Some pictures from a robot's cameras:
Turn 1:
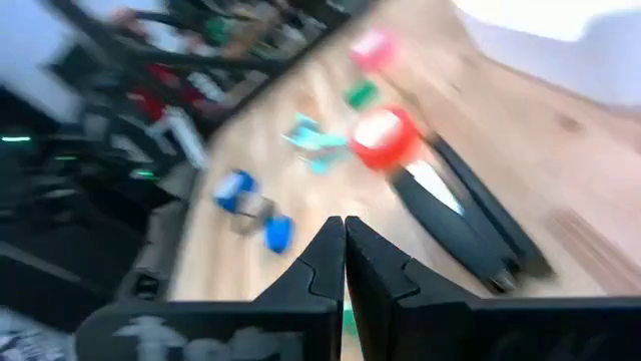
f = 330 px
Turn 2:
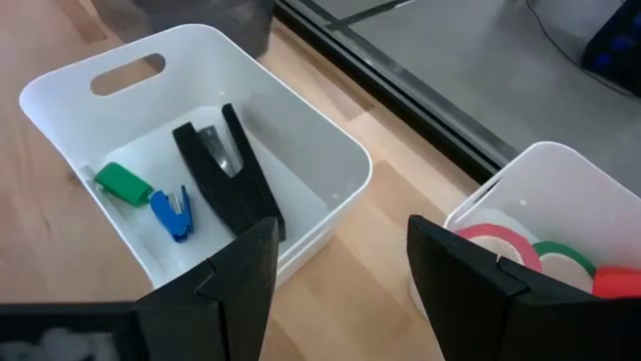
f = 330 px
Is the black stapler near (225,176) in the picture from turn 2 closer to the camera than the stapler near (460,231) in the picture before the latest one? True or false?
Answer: False.
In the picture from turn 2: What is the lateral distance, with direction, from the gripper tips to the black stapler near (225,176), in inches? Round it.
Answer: left: 3
